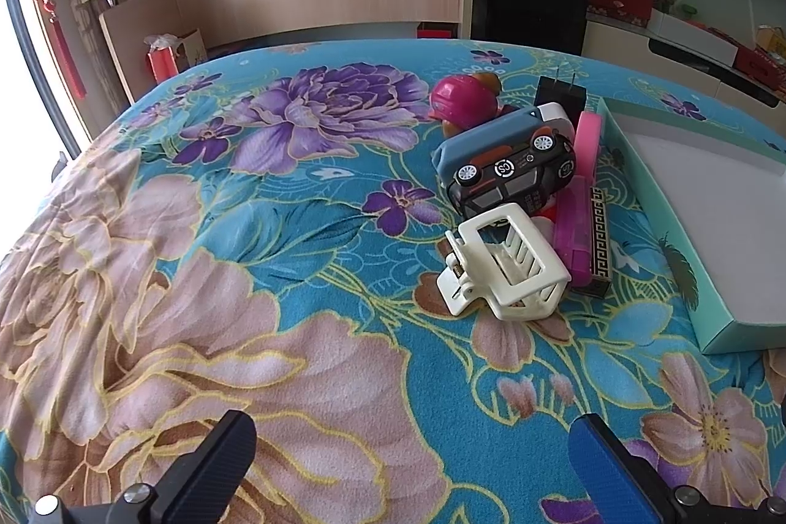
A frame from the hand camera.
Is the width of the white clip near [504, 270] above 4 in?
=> no
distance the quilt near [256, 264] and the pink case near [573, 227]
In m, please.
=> 0.168 m
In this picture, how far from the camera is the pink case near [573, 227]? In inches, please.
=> 6.9 in
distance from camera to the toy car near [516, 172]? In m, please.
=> 0.176 m
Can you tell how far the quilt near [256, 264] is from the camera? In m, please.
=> 0.191 m
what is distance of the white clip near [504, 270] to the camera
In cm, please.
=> 16.3 cm
